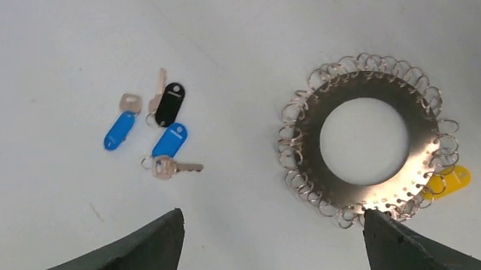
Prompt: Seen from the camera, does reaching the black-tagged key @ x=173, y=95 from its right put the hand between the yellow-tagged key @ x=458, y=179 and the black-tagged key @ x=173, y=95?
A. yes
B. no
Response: A. yes

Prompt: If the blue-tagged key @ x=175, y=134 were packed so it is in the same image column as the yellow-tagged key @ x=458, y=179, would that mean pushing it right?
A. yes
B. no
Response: A. yes

